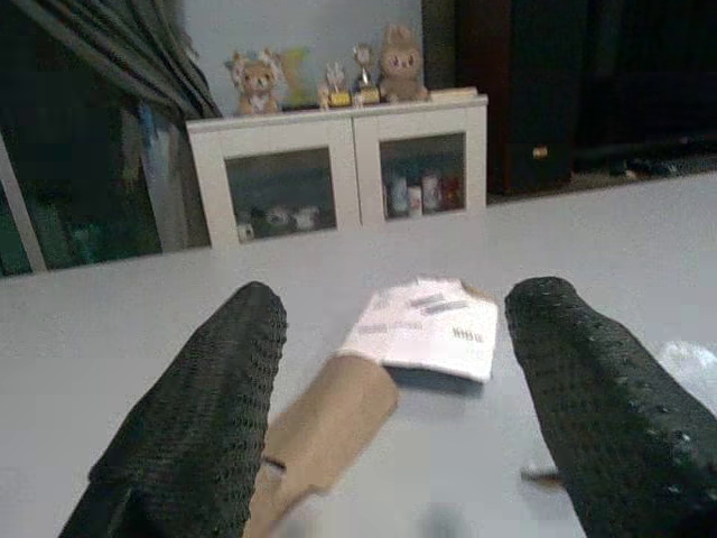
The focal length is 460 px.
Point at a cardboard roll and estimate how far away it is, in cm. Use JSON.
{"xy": [331, 421], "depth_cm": 25.8}
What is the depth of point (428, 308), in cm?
35.1
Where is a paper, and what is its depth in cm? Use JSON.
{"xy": [431, 325], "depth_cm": 32.7}
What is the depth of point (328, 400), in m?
0.270
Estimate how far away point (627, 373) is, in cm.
6.6
